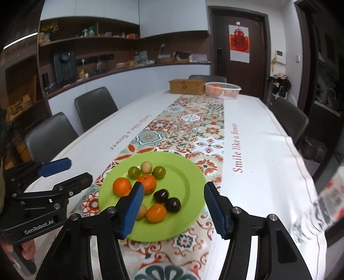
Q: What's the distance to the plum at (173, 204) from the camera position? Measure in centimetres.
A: 21 centimetres from the camera.
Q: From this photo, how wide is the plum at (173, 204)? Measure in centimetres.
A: 3 centimetres or so.
